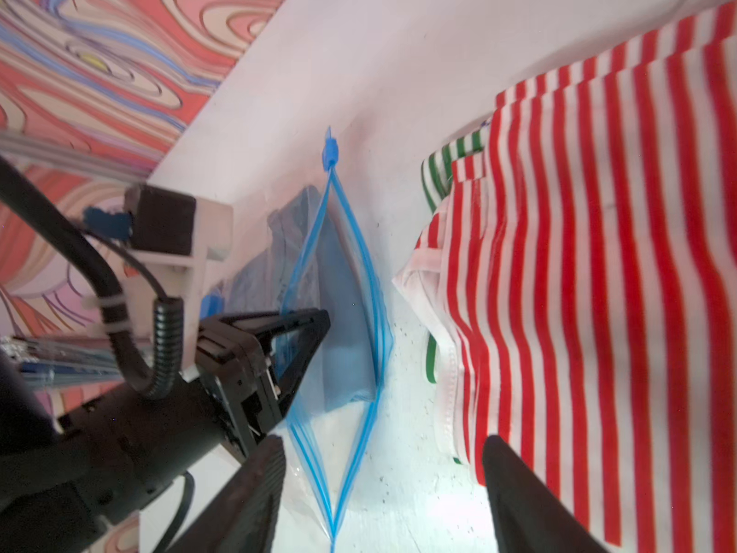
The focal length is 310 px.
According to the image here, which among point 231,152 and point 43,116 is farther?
point 43,116

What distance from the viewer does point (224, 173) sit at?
0.457 m

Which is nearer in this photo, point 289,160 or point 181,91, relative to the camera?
point 289,160

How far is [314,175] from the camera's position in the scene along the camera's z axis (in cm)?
31.9

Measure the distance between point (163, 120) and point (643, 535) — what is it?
770mm

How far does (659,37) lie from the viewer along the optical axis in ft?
0.411

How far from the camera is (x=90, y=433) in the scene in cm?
15.8

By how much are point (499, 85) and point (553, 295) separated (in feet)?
0.464

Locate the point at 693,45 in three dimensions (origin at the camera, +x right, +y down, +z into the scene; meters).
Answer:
(0.130, -0.085, 0.117)

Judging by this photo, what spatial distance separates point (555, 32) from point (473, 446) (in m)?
0.226

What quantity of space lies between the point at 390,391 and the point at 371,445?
0.045 meters

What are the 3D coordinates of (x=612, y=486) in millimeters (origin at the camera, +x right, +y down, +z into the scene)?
(96, 77, 117)

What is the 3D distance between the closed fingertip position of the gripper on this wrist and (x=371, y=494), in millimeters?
176

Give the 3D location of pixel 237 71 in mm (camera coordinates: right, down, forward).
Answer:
(-189, -279, 460)

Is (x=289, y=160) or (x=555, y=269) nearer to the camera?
(x=555, y=269)

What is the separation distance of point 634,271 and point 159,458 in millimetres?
239

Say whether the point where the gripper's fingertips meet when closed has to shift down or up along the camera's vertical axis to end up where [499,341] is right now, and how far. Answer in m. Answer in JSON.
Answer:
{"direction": "up", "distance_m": 0.022}

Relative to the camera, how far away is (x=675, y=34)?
4.81 inches

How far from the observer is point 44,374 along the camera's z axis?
0.460m

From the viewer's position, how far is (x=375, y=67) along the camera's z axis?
0.908ft

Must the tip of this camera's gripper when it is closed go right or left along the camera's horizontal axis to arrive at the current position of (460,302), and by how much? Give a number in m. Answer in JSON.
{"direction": "right", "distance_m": 0.042}

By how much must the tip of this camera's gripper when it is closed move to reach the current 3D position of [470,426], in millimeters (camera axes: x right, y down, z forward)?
(48, 22, 63)

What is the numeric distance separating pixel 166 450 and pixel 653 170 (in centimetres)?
25.9

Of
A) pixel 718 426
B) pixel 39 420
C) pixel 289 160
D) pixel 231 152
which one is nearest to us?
pixel 718 426

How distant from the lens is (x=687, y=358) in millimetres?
105

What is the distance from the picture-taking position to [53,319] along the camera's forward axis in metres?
0.600

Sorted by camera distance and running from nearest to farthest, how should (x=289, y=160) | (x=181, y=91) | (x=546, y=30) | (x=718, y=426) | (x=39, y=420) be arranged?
1. (x=718, y=426)
2. (x=39, y=420)
3. (x=546, y=30)
4. (x=289, y=160)
5. (x=181, y=91)
